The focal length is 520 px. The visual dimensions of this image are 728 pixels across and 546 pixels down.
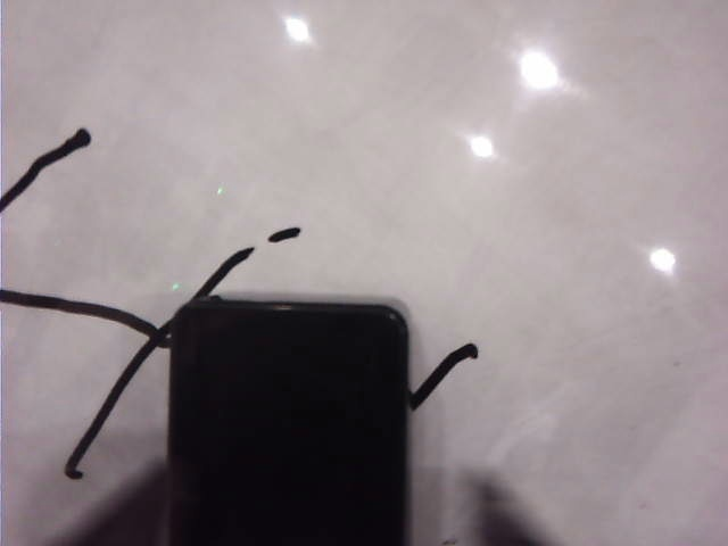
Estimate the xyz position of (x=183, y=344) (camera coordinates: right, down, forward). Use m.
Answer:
(-0.040, 0.016, 0.112)

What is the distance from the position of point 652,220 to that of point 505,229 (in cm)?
3.4

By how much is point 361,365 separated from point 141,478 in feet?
0.226

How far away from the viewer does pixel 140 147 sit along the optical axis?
0.133 metres

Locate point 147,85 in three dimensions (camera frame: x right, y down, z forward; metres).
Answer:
(-0.056, -0.047, 0.131)

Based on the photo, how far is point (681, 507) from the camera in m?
0.122

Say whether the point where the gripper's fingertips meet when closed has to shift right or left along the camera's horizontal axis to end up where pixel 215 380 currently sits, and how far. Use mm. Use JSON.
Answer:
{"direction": "left", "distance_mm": 24}

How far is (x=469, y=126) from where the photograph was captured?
125mm

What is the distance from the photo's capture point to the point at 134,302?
13.3cm

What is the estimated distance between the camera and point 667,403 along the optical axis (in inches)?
4.82

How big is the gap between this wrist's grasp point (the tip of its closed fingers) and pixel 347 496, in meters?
0.017

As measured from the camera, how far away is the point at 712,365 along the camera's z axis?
0.122 meters

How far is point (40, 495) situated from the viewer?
0.445 feet

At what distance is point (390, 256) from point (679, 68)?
0.264ft

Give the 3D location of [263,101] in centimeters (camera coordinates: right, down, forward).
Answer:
(-2.7, -4.2, 12.9)

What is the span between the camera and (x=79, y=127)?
134mm

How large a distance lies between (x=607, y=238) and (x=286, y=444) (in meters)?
0.087

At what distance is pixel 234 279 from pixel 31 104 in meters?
0.071

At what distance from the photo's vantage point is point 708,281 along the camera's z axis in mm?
121

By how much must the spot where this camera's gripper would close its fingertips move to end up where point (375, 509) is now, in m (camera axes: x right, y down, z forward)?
(0.010, 0.013, 0.014)

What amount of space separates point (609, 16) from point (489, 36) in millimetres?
28
